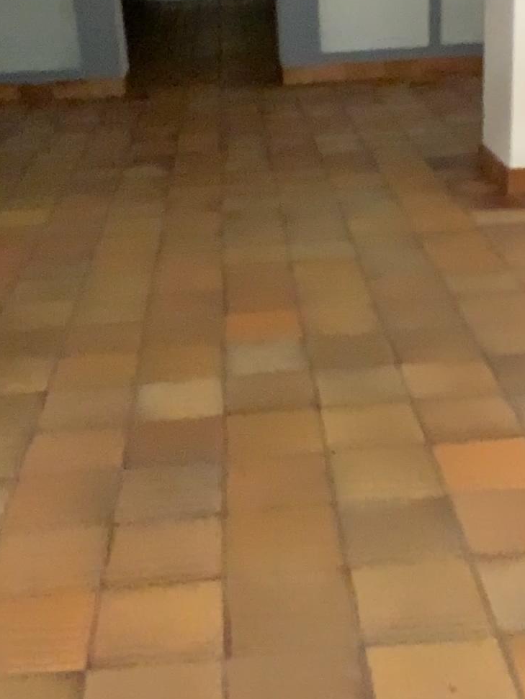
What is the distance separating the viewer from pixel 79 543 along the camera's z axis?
98.6 inches

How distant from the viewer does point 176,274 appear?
410cm

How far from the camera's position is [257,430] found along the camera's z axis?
9.66 feet

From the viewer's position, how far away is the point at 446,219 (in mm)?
4538

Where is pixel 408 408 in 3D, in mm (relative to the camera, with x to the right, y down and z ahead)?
(387, 156, 3000)

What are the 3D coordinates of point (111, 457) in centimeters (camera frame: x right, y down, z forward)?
(-38, 27, 287)

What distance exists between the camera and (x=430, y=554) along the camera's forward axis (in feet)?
7.79

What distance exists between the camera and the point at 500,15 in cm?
463

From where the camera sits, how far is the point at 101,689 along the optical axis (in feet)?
6.73

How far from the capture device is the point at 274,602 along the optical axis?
225 centimetres

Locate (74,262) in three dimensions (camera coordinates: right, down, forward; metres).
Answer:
(-0.71, -0.33, 4.28)

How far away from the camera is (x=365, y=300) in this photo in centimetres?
375
